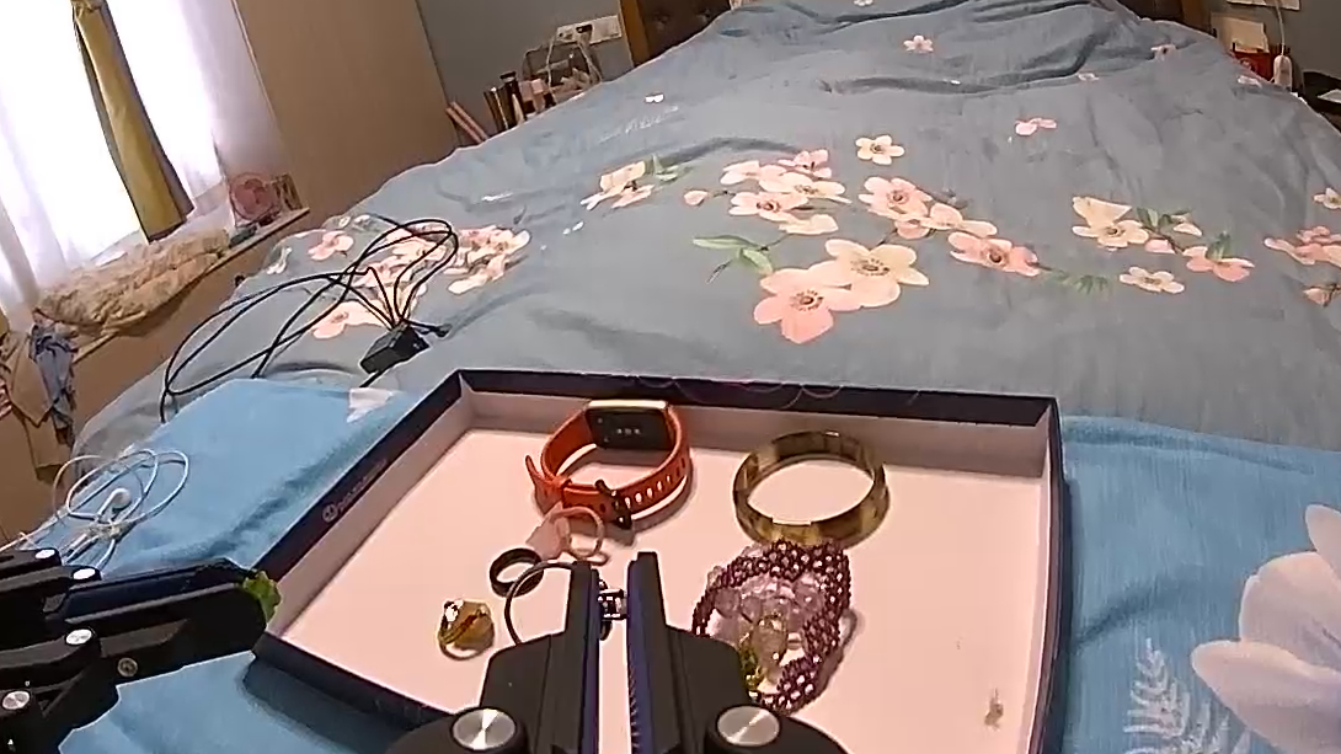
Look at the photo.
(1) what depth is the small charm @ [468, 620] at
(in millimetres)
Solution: 274 mm
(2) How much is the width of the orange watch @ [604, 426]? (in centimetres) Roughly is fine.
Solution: 7 cm
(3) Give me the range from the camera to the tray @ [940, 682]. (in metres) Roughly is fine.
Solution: 0.21 m
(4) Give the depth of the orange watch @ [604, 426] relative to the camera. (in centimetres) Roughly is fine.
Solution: 35 cm
